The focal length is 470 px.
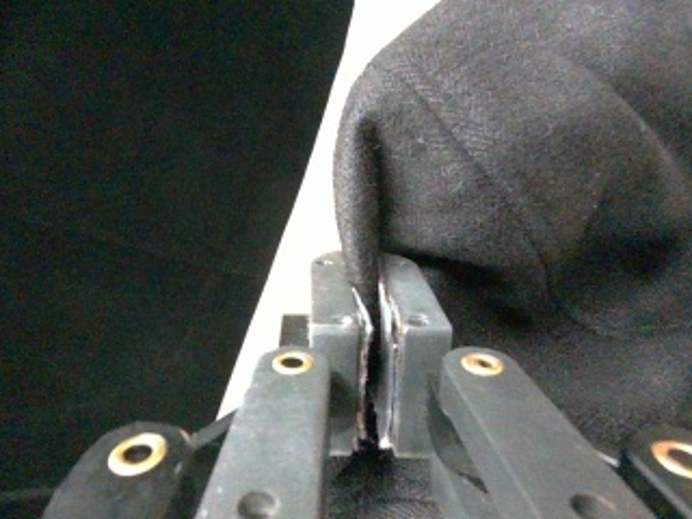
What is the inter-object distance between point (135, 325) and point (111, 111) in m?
0.51

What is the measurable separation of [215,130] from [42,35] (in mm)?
360

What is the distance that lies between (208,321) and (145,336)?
163 mm

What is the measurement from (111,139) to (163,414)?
768mm

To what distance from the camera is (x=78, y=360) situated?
1.07m

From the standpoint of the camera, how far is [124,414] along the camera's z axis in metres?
1.21

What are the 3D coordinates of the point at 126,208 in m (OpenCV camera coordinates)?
(-0.477, -0.110, 0.991)

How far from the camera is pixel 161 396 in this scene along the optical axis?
1.25m

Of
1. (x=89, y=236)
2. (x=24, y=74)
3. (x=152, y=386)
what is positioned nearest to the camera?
(x=24, y=74)

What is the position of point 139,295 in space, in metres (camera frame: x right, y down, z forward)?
(-0.493, 0.085, 1.092)

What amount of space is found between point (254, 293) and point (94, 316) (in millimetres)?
404

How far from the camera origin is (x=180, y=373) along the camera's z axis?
1.25m

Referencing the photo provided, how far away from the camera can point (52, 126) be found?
2.786 feet

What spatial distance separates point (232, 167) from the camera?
1.09 m

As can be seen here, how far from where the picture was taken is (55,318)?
1002mm

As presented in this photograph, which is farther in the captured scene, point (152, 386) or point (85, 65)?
point (152, 386)

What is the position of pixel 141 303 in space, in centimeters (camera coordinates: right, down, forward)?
(-49.4, 10.7, 110.5)

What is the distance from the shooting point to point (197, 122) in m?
1.00

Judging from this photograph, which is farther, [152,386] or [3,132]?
[152,386]

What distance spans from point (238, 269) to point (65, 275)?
0.41 m

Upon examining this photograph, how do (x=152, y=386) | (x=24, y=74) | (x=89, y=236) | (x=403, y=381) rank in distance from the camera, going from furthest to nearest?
(x=152, y=386)
(x=89, y=236)
(x=24, y=74)
(x=403, y=381)

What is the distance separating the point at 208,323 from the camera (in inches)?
48.83

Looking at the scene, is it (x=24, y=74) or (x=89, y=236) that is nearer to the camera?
(x=24, y=74)
